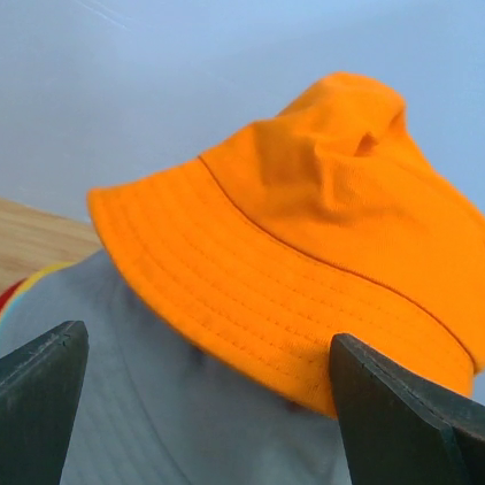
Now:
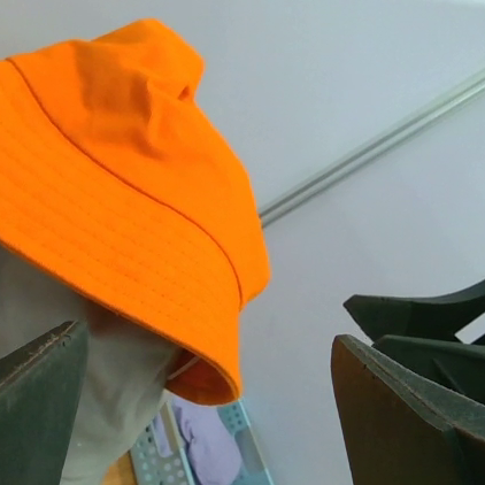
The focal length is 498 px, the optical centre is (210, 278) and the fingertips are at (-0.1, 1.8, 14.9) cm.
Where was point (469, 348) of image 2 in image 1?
out of view
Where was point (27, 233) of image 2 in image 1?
[204, 324]
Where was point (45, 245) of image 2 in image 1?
[220, 334]
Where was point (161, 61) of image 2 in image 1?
[333, 119]
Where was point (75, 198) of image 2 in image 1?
[257, 281]
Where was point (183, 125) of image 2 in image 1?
[361, 181]
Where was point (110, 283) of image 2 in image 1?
[283, 367]
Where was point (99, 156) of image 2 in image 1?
[278, 232]
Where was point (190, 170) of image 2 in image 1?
[375, 228]
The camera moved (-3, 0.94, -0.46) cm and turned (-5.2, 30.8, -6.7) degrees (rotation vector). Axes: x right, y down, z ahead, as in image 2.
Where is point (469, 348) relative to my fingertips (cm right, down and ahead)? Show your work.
Match in image 1: out of view, so can't triangulate
Depth by eye ≈ 29.0 cm
Right of the camera ≈ 15.3 cm
Down from the camera ≈ 4.1 cm
Offset = (right, down, depth) - fingertips = (15.3, 4.1, 29.0) - (-0.1, 1.8, 14.9) = (15.4, 2.3, 14.1) cm
Between the fingers? no
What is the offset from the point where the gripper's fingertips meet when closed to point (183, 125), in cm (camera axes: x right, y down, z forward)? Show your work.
Match in image 1: (361, 181)
Lens distortion: small
Corrected for the turn = (361, 181) rotated by (5.2, -30.8, 6.7) degrees = (100, 137)
Shift in x = 100 - 183 = -83 px
Pixels from centre = 100 - 210 = -110 px
Depth = (focal length · move right - pixels from centre · move ahead) / shift = (498 · (-3) - (-110) · (-0.46)) / (-83) = (-1494 - 50.6) / (-83) = -1544.6 / (-83) = 18.6 cm
Right of the camera = (x - centre x) · depth / focal length = (183 - 210) · 18.6 / 498 = -1.0 cm
Down from the camera = (y - centre y) · depth / focal length = (125 - 278) · 18.6 / 498 = -5.7 cm
Offset = (right, down, depth) - fingertips = (-1.0, -5.7, 18.6) - (-0.1, 1.8, 14.9) = (-0.9, -7.5, 3.7) cm
Between the fingers? no
